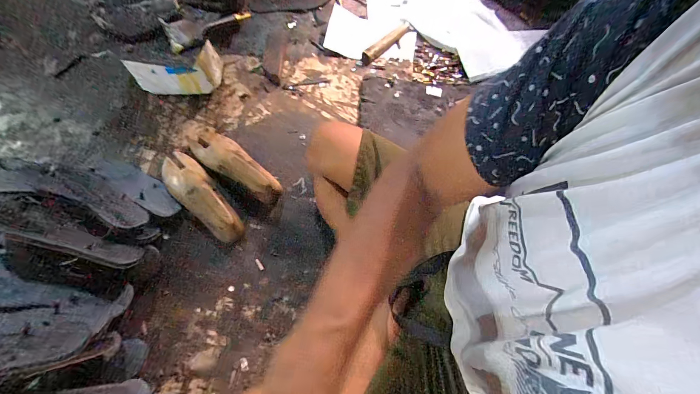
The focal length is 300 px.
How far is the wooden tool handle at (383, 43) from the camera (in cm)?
80.1
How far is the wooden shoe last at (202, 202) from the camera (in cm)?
63.5
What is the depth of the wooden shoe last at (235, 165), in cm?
67.2
